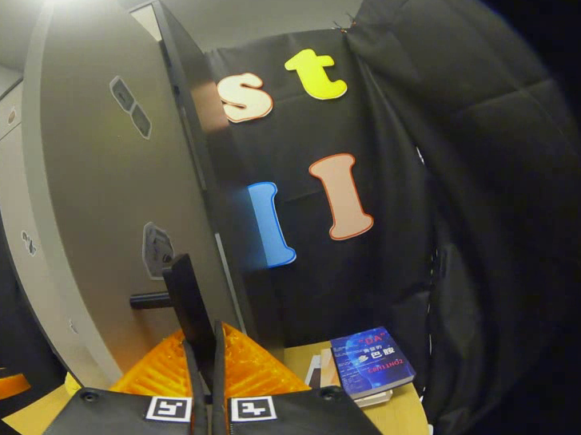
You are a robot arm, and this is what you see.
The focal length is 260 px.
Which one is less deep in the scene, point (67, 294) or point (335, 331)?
Point (67, 294).

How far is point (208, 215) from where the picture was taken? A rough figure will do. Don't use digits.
Thirty centimetres.

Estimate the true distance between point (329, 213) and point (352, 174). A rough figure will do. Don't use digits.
Eighteen centimetres.

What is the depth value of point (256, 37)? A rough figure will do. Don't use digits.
Eighty-five centimetres.

